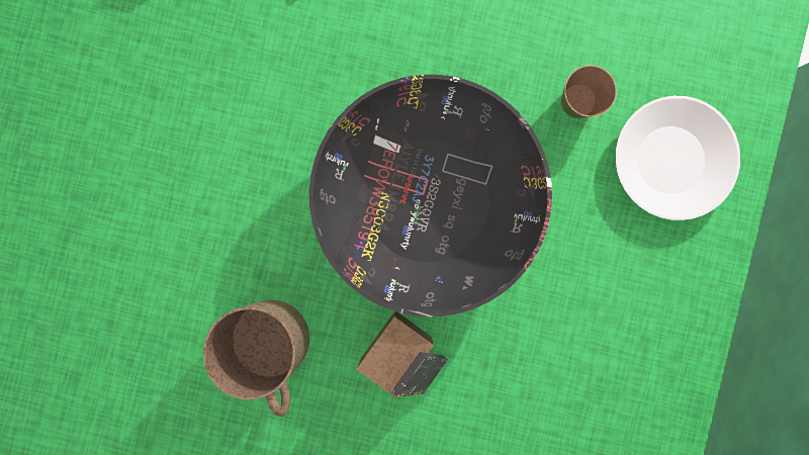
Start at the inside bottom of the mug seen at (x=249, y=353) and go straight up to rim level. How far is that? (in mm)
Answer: 87
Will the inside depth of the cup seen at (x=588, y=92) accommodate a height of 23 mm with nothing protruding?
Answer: Yes.
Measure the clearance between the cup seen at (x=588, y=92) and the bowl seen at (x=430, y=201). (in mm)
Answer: 63
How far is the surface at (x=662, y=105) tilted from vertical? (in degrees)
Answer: 59
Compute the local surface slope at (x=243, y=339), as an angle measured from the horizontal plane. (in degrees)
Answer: 0
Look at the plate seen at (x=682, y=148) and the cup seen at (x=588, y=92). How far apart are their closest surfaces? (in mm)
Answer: 32
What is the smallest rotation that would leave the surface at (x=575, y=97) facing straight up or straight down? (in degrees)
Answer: 0
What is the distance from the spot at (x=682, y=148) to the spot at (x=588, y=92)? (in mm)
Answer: 128
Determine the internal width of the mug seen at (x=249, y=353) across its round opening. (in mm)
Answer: 88
